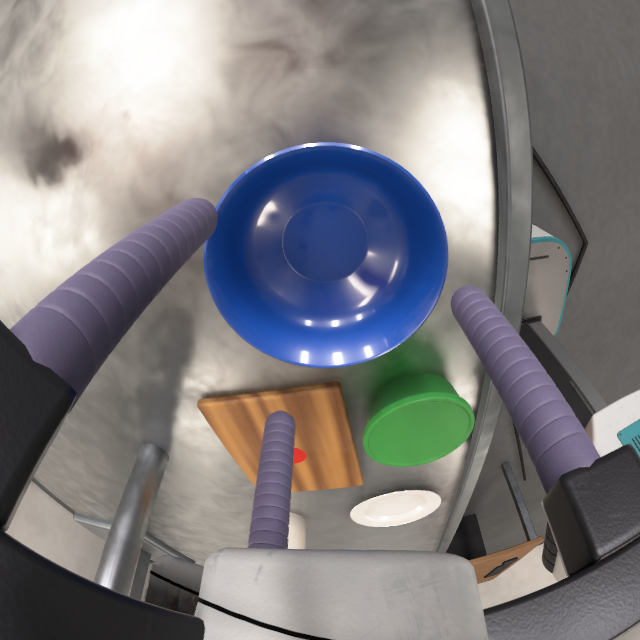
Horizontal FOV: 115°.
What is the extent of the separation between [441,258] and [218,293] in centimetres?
16.1

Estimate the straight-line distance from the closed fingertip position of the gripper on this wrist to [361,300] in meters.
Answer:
0.14

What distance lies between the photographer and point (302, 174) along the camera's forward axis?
0.22m

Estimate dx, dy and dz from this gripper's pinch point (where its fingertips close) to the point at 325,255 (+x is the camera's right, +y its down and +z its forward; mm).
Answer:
(6, -55, 126)

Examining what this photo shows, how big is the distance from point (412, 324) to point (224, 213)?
0.16 metres

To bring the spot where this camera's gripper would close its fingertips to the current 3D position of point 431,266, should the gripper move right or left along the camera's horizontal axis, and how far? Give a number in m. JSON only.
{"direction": "right", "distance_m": 0.083}

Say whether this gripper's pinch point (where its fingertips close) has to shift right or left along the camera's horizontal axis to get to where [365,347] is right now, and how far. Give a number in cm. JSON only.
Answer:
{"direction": "right", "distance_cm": 3.8}

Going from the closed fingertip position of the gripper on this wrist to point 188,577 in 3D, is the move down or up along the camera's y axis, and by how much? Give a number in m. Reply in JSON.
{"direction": "down", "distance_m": 0.048}

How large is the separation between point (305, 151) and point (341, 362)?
0.529 feet

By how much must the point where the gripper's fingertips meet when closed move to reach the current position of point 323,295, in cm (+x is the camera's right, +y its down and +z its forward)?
(0.4, -2.2, 14.0)

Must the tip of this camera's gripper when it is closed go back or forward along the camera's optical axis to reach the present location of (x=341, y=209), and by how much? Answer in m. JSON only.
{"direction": "forward", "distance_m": 0.104}

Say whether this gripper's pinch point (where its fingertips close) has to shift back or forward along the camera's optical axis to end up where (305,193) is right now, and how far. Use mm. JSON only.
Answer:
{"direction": "forward", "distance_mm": 91}

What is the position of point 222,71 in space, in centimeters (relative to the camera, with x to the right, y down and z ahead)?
(-7.5, -19.2, 18.6)

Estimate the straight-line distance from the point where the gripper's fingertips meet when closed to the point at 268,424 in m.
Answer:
0.06

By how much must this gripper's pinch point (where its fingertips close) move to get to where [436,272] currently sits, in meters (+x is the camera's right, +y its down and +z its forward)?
(0.085, -0.035, 0.077)

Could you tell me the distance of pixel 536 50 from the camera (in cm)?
66.1

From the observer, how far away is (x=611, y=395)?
1667mm

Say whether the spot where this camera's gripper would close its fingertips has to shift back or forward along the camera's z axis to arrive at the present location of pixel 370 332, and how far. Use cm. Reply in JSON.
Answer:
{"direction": "forward", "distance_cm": 12.4}

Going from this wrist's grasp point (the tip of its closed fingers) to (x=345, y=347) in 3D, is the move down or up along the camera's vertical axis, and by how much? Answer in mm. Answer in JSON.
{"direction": "down", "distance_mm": 23}

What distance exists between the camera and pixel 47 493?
2.88 meters
